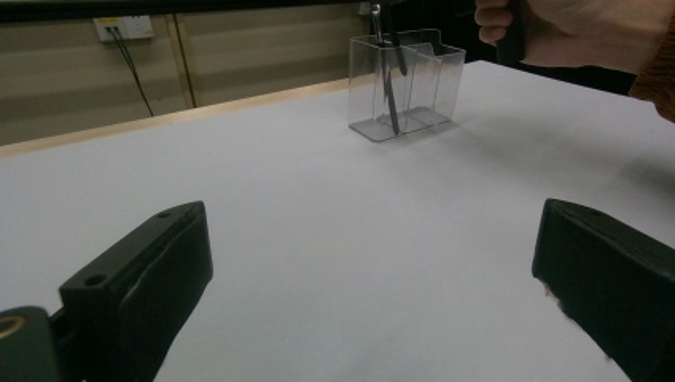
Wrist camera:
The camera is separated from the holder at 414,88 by 371 mm.
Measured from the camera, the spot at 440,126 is 424 mm away.
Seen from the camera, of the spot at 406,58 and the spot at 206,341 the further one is the spot at 406,58.
